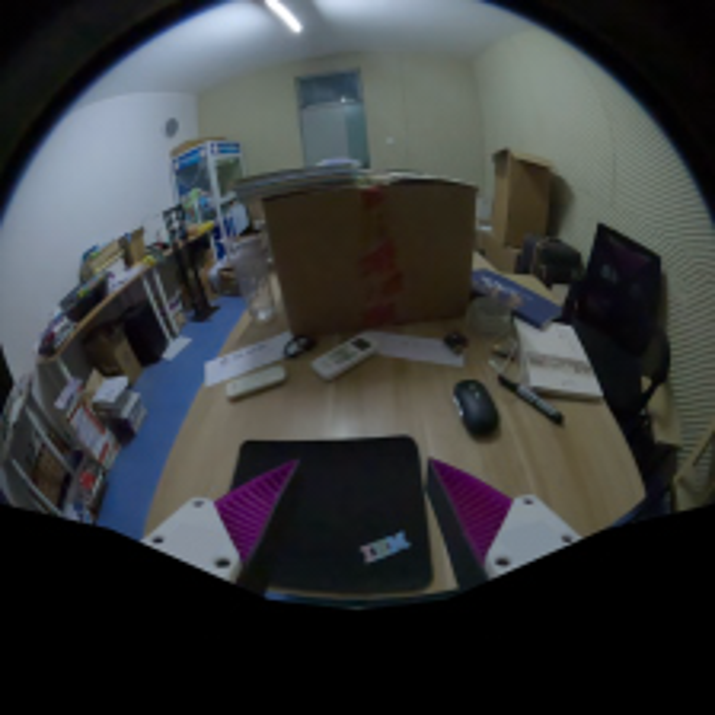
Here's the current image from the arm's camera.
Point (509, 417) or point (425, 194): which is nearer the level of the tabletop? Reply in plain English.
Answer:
It's point (509, 417).
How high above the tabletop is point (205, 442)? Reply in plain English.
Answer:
Its height is 0.0 centimetres.
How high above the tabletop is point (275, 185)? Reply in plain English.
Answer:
It's 32.7 centimetres up.
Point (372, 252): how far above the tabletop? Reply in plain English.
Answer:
Its height is 17.4 centimetres.
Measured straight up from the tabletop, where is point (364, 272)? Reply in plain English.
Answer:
It's 13.6 centimetres up.
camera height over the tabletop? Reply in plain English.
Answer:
It's 33.4 centimetres up.
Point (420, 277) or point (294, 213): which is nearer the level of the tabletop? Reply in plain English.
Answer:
It's point (420, 277).
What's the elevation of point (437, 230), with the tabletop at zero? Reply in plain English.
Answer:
It's 21.1 centimetres up.
